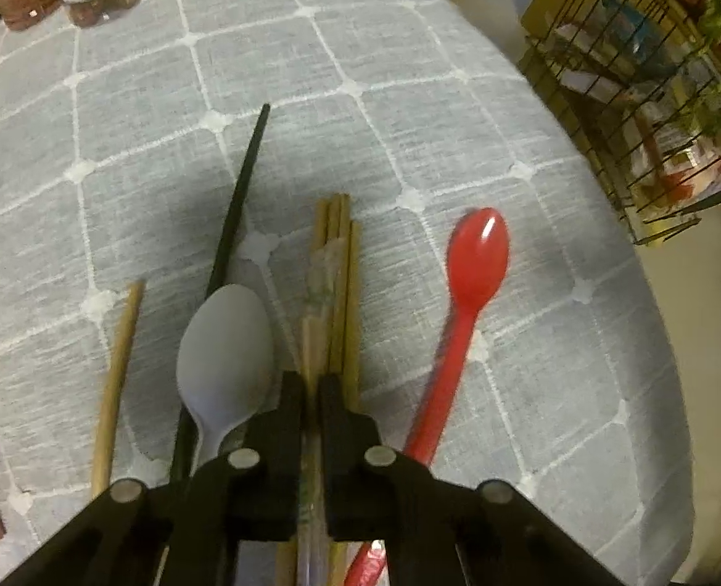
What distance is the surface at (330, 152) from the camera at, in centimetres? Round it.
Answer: 16
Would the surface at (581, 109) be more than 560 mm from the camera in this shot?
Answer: no
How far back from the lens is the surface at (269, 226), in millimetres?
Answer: 150
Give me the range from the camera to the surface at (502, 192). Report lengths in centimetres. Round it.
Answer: 18
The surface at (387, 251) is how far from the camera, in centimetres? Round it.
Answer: 16
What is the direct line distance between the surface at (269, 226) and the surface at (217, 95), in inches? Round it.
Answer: 3
